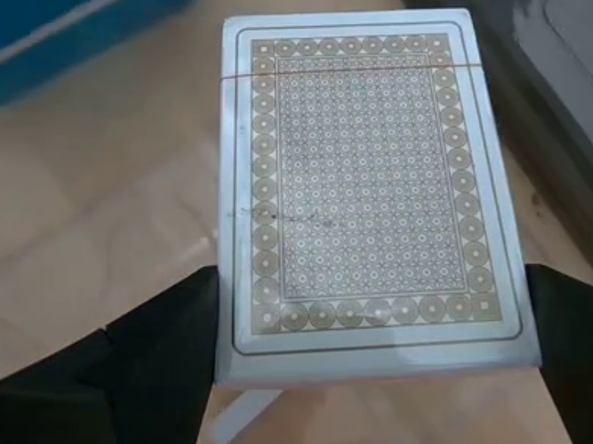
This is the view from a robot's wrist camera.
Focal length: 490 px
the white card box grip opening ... 0.063 meters
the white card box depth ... 0.107 meters
